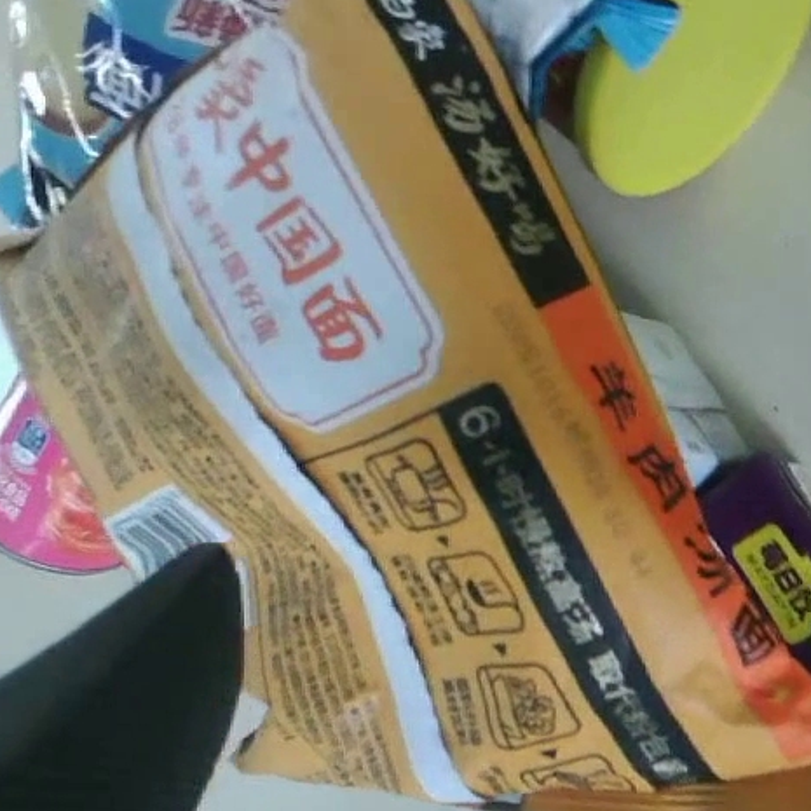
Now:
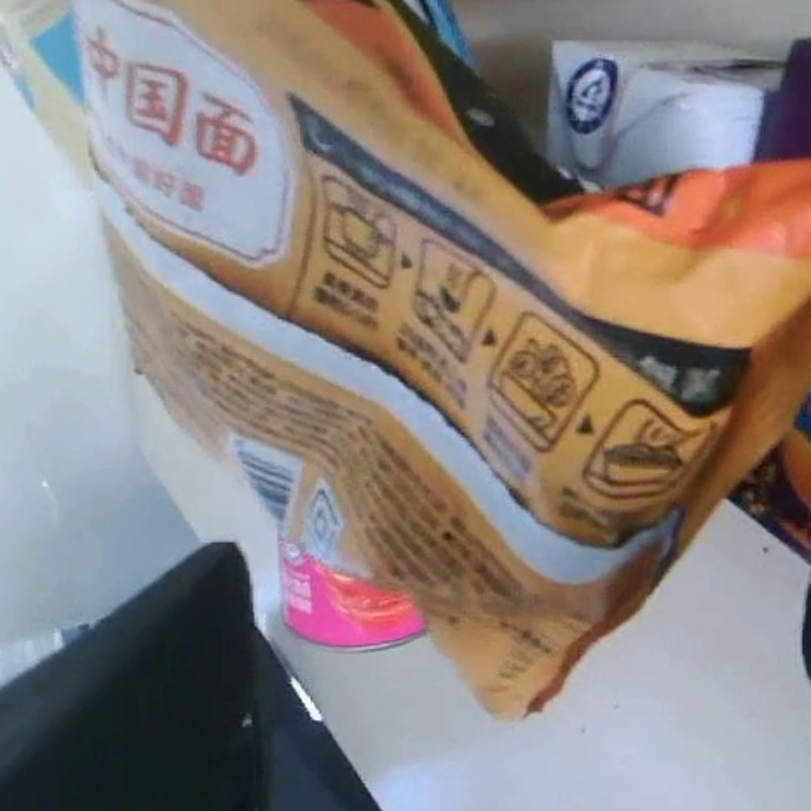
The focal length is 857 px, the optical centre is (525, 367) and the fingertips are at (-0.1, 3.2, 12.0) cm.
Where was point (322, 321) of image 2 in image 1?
[333, 494]
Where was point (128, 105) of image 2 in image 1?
[268, 220]
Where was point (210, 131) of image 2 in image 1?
[326, 305]
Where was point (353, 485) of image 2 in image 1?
[279, 603]
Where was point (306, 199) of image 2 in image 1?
[375, 428]
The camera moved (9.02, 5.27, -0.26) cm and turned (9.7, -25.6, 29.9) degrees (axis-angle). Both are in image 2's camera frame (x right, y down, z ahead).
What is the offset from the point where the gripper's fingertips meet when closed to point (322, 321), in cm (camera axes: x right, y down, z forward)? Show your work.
Same point in image 1: (333, 494)
Lens distortion: small
With the camera's turn undone = (333, 494) rotated by (-9.7, 25.6, -29.9) degrees = (842, 630)
Parallax in x = 842 - 322 = 520 px
Pixels from centre = 842 - 525 = 317 px
Depth = (focal length * move right - pixels from centre * move ahead) / parallax = (857 * 9.02 - 317 * (-0.26)) / 520 = (7730.14 - (-82.42)) / 520 = 7812.56 / 520 = 15.0 cm
Right of the camera = (x - centre x) * depth / focal length = (322 - 525) * 15.0 / 857 = -3.6 cm
Down from the camera = (y - centre y) * depth / focal length = (321 - 367) * 15.0 / 857 = -0.8 cm
From the fingertips = (right, down, depth) - fingertips = (-3.6, -0.8, 15.0) - (-0.1, 3.2, 12.0) = (-3.5, -4.0, 3.0) cm
Between the fingers? no
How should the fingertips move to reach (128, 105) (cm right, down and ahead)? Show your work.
Same point in image 1: (268, 220)
Lens distortion: small
With the camera's turn undone = (268, 220) rotated by (-9.7, 25.6, -29.9) degrees = (644, 409)
Parallax in x = 644 - 128 = 516 px
Pixels from centre = 644 - 525 = 119 px
Depth = (focal length * move right - pixels from centre * move ahead) / parallax = (857 * 9.02 - 119 * (-0.26)) / 516 = (7730.14 - (-30.94)) / 516 = 7761.08 / 516 = 15.0 cm
Right of the camera = (x - centre x) * depth / focal length = (128 - 525) * 15.0 / 857 = -6.9 cm
Down from the camera = (y - centre y) * depth / focal length = (105 - 367) * 15.0 / 857 = -4.6 cm
From the fingertips = (right, down, depth) - fingertips = (-6.9, -4.6, 15.0) - (-0.1, 3.2, 12.0) = (-6.8, -7.8, 3.0) cm
Between the fingers? no
